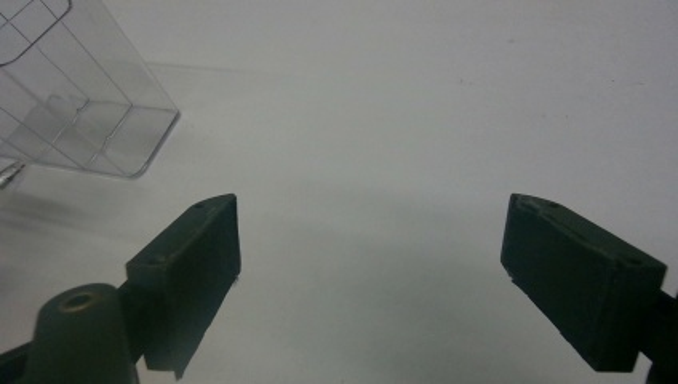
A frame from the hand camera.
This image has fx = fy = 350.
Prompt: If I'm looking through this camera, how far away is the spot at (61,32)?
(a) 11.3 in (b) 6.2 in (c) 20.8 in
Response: (b) 6.2 in

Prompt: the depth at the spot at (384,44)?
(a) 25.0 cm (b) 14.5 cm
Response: (a) 25.0 cm

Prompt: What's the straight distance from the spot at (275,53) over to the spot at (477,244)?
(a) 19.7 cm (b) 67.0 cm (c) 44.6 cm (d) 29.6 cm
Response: (a) 19.7 cm

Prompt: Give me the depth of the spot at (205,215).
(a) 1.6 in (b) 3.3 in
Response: (b) 3.3 in

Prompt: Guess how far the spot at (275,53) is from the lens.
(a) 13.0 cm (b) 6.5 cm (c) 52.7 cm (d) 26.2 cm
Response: (d) 26.2 cm

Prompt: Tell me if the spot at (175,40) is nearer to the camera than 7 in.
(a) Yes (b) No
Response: (b) No

